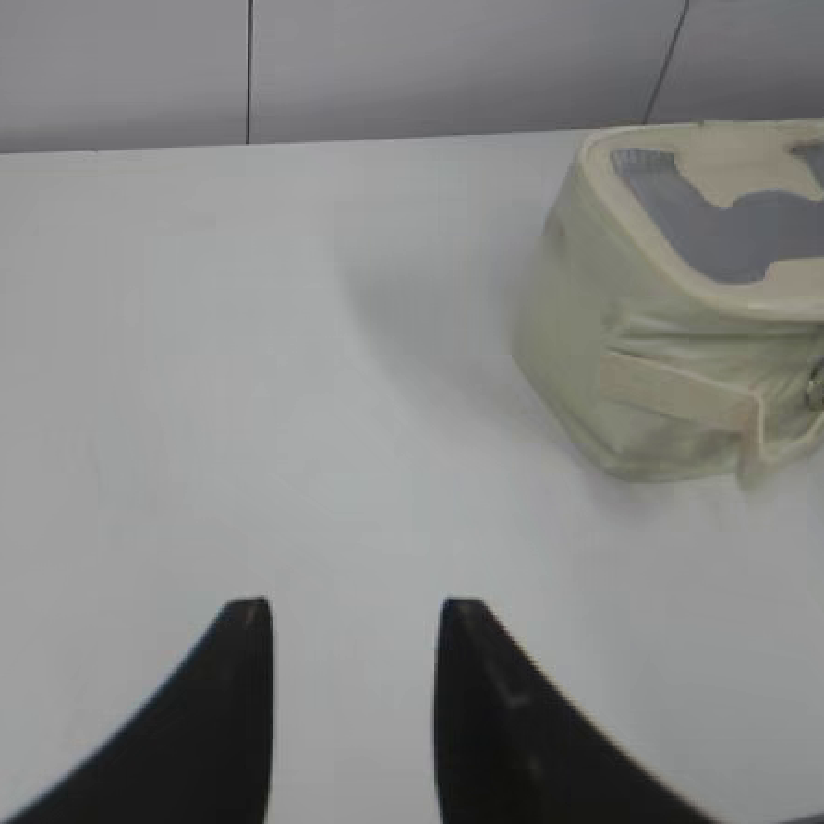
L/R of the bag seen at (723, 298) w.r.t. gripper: right
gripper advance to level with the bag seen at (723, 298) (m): 0.284
